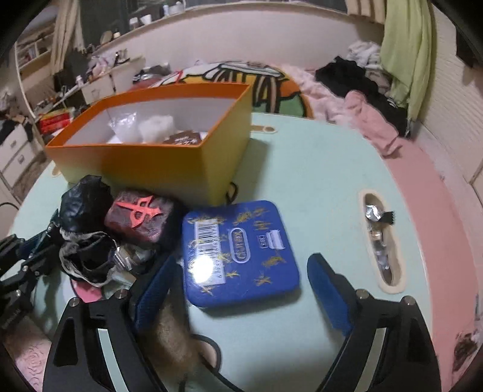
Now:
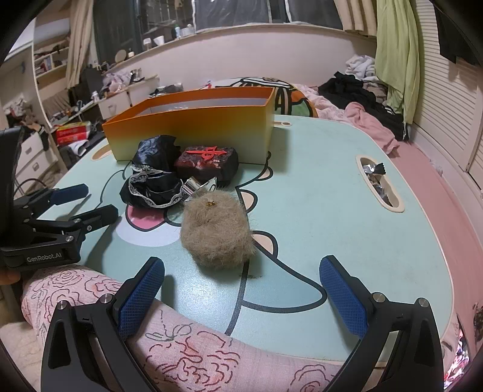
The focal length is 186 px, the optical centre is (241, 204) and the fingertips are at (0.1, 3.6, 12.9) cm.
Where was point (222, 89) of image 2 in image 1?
[188, 84]
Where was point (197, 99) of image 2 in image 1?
[157, 98]
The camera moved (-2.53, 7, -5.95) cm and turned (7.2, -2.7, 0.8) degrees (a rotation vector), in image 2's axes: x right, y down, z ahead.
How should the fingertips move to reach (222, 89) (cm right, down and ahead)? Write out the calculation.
In image 1: (188, 84)
Lens distortion: too large to triangulate
Estimated depth ≈ 25.4 cm
Right of the camera ≈ -2.9 cm
Down from the camera ≈ -18.4 cm
Offset = (right, down, depth) - fingertips = (-2.9, -18.4, 25.4) - (0.1, 3.6, 12.9) = (-3.0, -22.0, 12.5) cm
If I closed now, would that point be between the fingertips? no
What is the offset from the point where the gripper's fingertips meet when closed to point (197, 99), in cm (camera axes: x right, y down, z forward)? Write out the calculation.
In image 1: (157, 98)
Lens distortion: large, but it has little effect on this depth
With the camera's turn undone = (157, 98) rotated by (-7.2, 2.7, -0.8) degrees = (171, 130)
Shift in y = 130 - 99 = 31 px
Pixels from centre = 130 - 204 = -74 px
Depth = (focal length × move down - pixels from centre × move ahead) / shift = (186 × 7 - (-74) × (-5.95)) / 31 = (1302 - 440.3) / 31 = 861.7 / 31 = 27.8 cm
Right of the camera ≈ -7.6 cm
Down from the camera ≈ -18.3 cm
Offset = (right, down, depth) - fingertips = (-7.6, -18.3, 27.8) - (0.1, 3.6, 12.9) = (-7.7, -21.9, 14.9) cm
If I closed now, would that point be between the fingertips? no
